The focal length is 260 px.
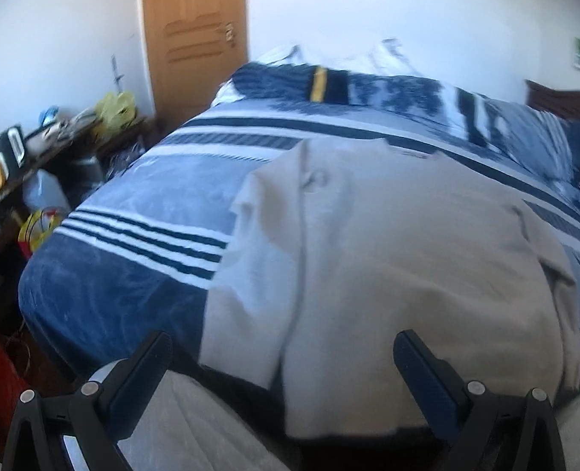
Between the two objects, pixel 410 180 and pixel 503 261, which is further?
pixel 410 180

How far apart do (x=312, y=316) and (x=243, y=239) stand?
0.142 m

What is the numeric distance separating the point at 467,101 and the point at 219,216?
3.477 feet

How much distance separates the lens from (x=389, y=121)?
2.758 feet

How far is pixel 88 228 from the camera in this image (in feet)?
1.246

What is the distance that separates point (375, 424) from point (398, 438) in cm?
3.6

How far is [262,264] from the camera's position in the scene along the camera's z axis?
312 millimetres

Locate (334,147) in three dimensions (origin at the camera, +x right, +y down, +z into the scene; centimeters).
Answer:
(10.2, -19.9, 56.8)

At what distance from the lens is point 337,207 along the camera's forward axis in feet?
1.299

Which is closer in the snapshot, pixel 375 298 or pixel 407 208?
pixel 375 298

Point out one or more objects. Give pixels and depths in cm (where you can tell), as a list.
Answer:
- light grey-beige knit sweater (406, 267): 30.3 cm
- cluttered side table (11, 183)

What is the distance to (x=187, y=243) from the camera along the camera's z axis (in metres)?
0.354

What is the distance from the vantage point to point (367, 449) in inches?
7.24

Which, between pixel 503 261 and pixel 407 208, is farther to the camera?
pixel 407 208

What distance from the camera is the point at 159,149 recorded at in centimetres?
64.0

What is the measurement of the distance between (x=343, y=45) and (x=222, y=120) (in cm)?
135.4

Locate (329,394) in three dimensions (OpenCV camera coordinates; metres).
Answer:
(0.038, 0.146, 0.209)

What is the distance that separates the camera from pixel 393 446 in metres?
0.183
